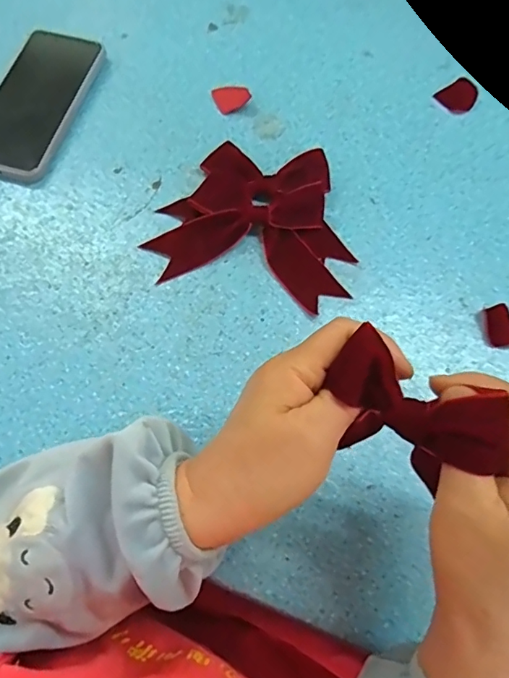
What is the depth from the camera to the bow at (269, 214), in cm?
41.7
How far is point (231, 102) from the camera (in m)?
0.476
